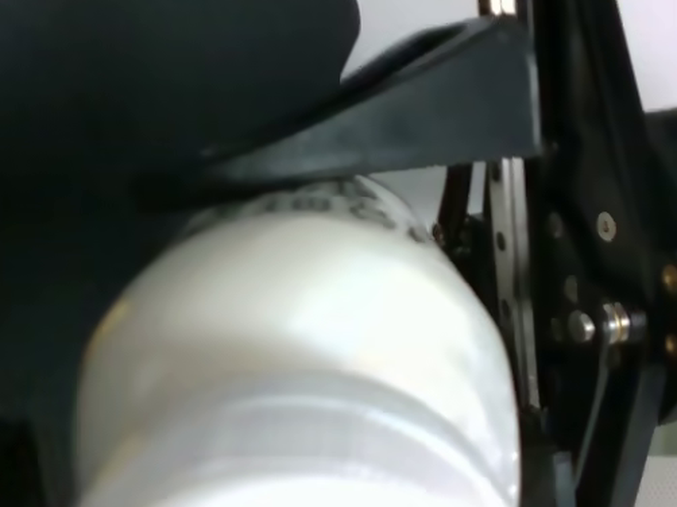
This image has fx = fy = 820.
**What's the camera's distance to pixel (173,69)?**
44.8cm.

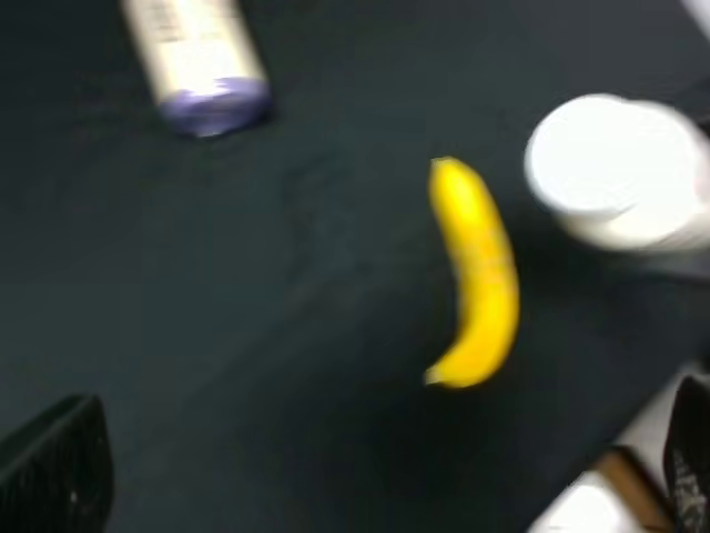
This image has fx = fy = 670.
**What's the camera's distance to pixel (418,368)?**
45.6cm.

